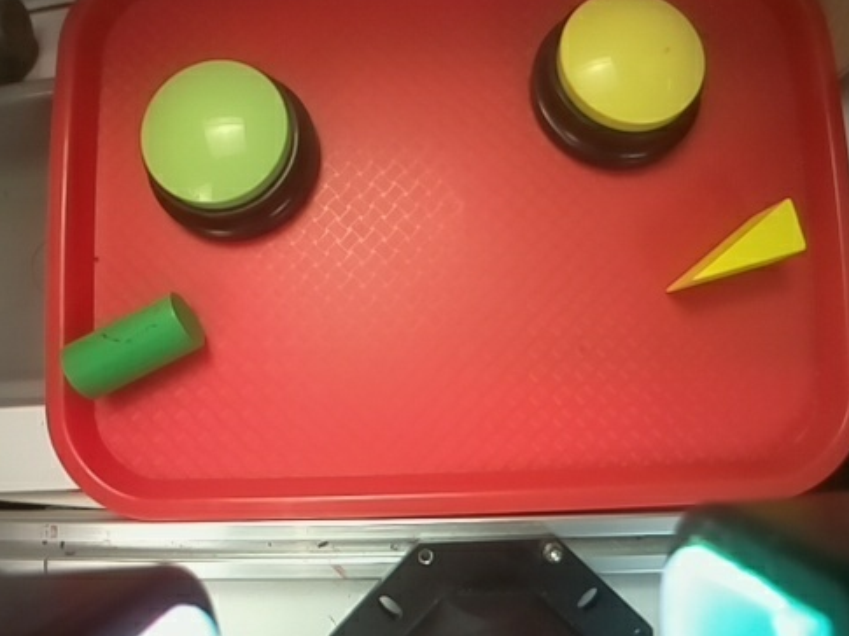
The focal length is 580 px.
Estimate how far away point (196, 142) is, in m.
0.26
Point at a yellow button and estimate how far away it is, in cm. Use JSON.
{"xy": [625, 69], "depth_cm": 26.1}
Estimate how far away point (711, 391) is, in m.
0.29
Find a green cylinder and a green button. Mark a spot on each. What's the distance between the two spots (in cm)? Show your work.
Green cylinder: pixel (132, 346), depth ≈ 26.2 cm
Green button: pixel (223, 142), depth ≈ 26.3 cm
Difference across the image ≈ 10.3 cm
Depth difference = 26.3 − 26.2 = 0.1 cm
Distance = √(difference across the image² + depth difference²) = √(10.3² + 0.1²) = 10.3 cm
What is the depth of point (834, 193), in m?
0.29
